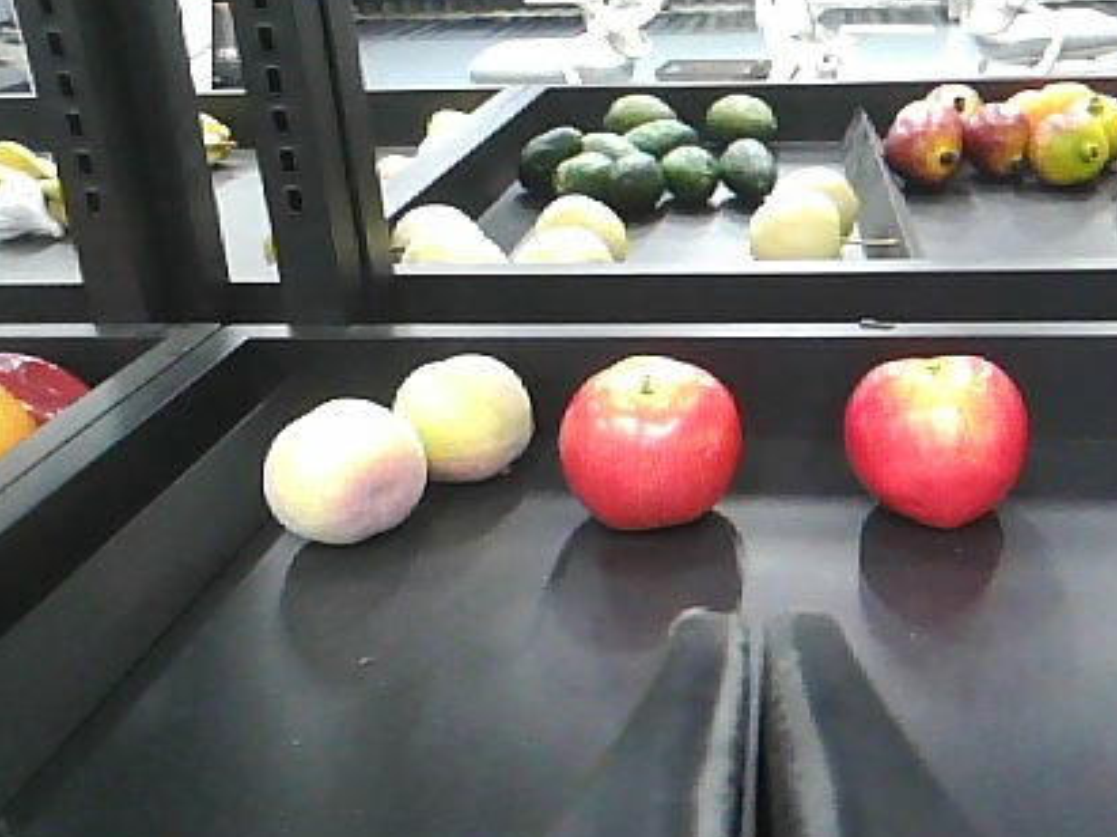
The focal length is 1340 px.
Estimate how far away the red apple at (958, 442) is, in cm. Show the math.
Actual span ≈ 9.6 cm
Endpoints: (846, 442), (1028, 442)
Apparent span = 1028 − 846 = 182 px
Depth = focal length × actual span / apparent span = 1340 × 9.6 / 182 = 70.7 cm
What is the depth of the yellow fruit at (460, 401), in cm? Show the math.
Actual span ≈ 7.3 cm
Endpoints: (441, 362), (497, 474)
Apparent span = √((497 − 441)² + (474 − 362)²) = 125 px
Depth = focal length × actual span / apparent span = 1340 × 7.3 / 125 = 78.3 cm
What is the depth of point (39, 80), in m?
0.825
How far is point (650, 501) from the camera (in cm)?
70.4
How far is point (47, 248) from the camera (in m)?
1.289
